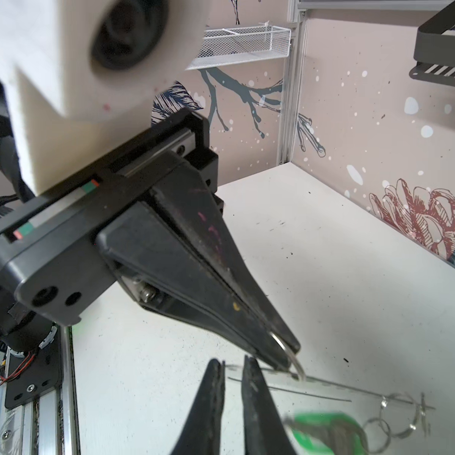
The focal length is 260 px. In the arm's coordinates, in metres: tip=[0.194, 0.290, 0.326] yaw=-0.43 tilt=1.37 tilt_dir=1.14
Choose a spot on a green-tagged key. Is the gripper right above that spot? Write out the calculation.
Green-tagged key: at (323, 431)
Going straight down, the gripper lands: below the image
Error right in the image ≈ 0.116 m
Error up in the image ≈ 0.062 m
Image right, in the arm's axes = (cos(yaw), sin(yaw)) = (cos(-0.43), sin(-0.43)) = (0.909, -0.417)
Image up, in the arm's axes = (-sin(yaw), cos(yaw)) = (0.417, 0.909)
Move = error right × image right + error up × image up = 0.116 × (0.909, -0.417) + 0.062 × (0.417, 0.909) = (0.131, 0.008) m
New position = tip + move = (0.194, 0.290) + (0.131, 0.008) = (0.325, 0.298) m
Length of the move = √(0.131² + 0.008²) = 0.131 m
Lined up (within 0.02 m)? 0.131 ≥ 0.02, so no
